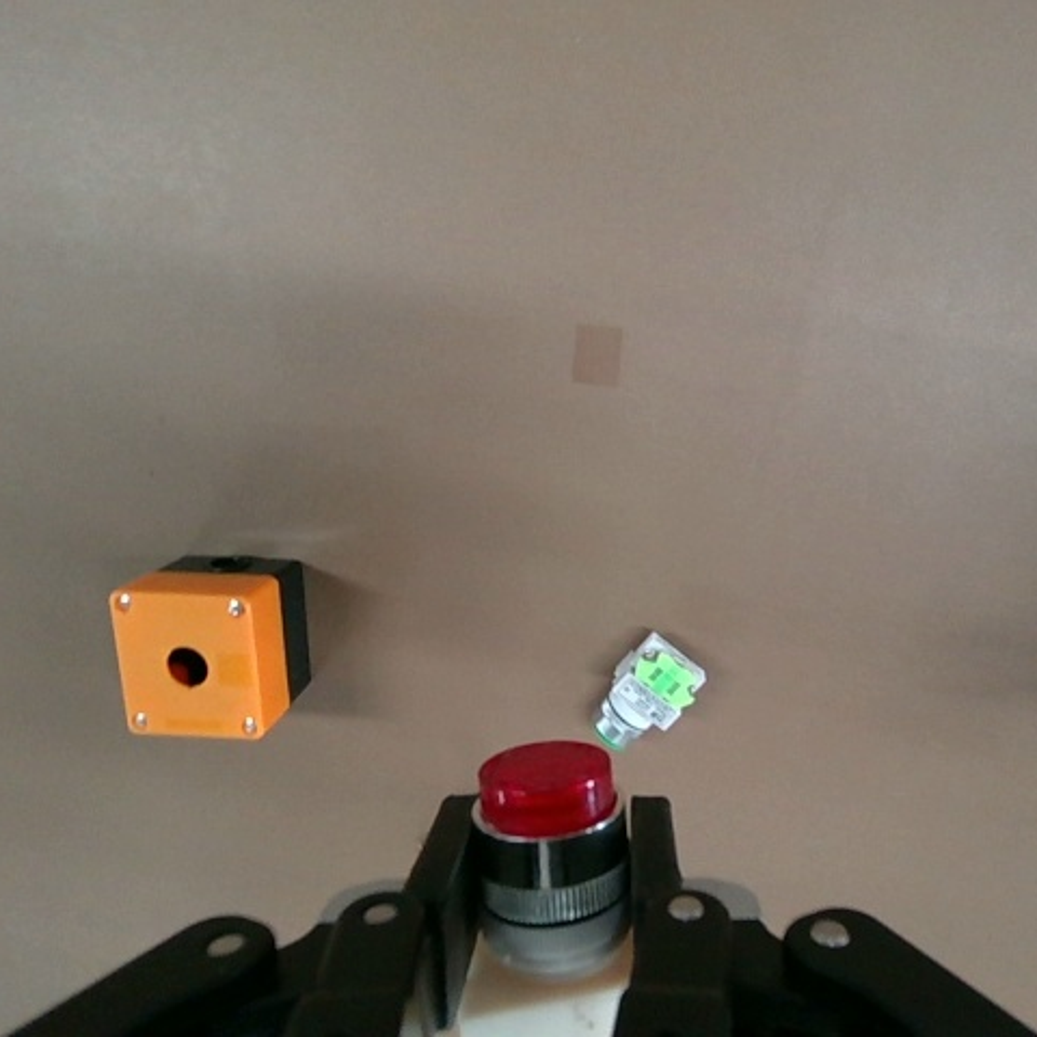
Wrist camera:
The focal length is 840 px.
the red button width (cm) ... 2.2
